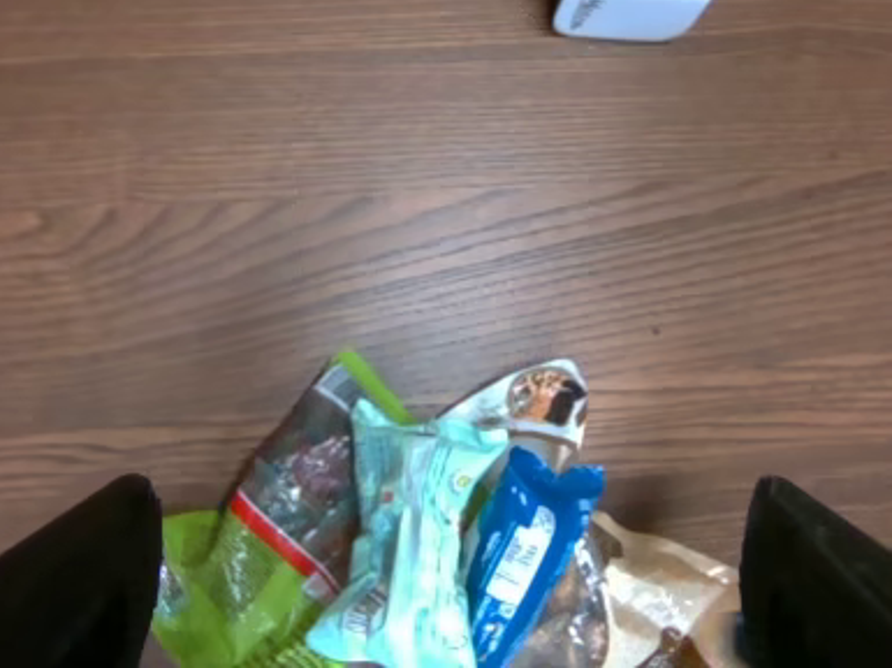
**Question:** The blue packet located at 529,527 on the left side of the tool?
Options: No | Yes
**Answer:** No

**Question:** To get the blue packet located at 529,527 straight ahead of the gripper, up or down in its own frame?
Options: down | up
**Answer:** down

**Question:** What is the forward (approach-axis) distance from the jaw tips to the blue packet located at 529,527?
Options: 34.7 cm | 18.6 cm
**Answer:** 18.6 cm

